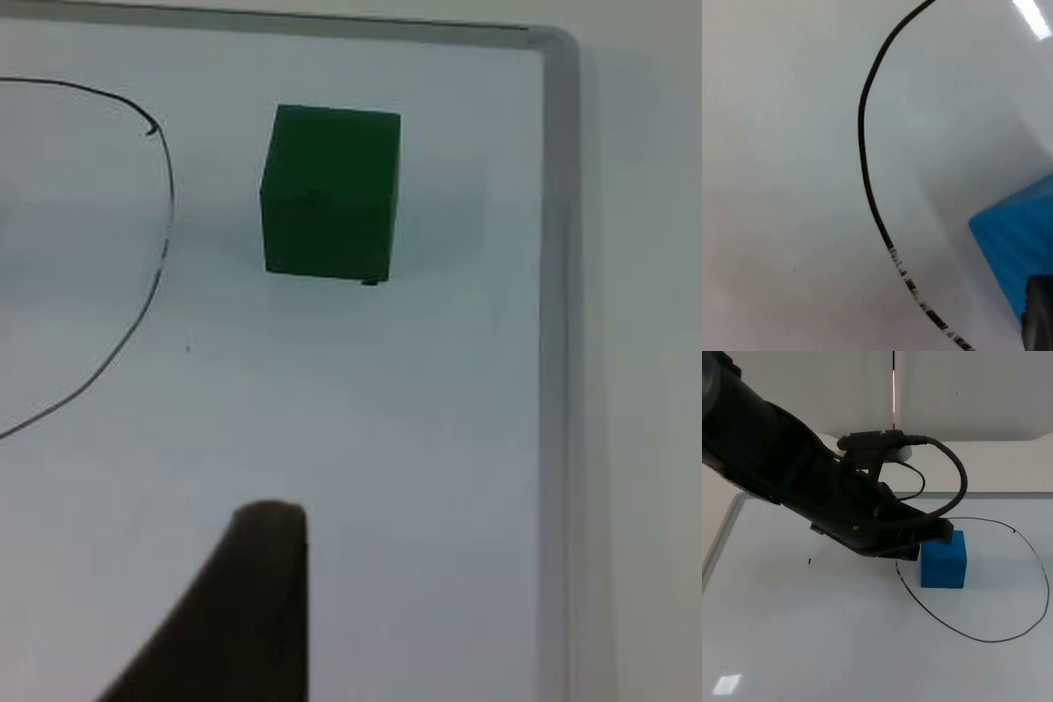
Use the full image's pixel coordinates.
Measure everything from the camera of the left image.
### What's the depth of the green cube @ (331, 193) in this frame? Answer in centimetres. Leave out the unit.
44.9

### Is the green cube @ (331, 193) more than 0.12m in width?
No

